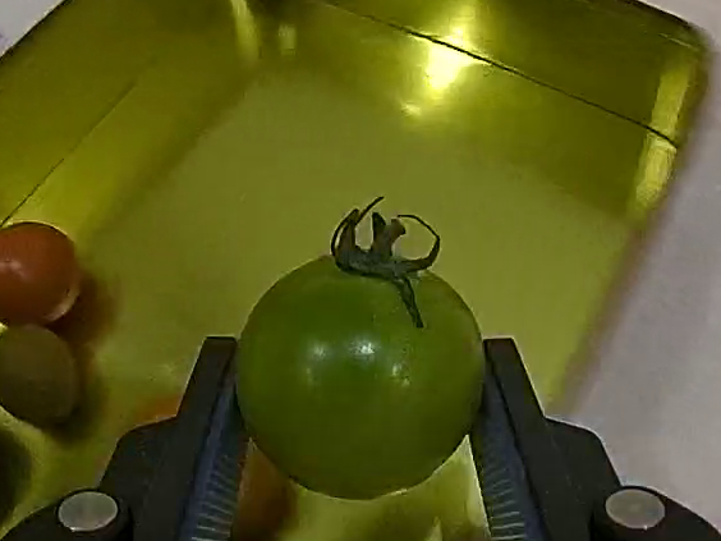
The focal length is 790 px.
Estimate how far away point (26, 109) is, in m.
0.228
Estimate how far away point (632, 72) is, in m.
0.215
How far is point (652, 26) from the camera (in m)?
0.198
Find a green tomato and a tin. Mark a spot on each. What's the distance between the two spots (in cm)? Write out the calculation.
Green tomato: pixel (361, 390), depth ≈ 9.9 cm
Tin: pixel (361, 83), depth ≈ 25.3 cm
Gap in the image plane ≈ 5.4 cm
Depth gap = 25.3 - 9.9 = 15.4 cm
Straight-line distance = √(gap in the image plane² + depth gap²) = √(5.4² + 15.4²) = 16.3 cm
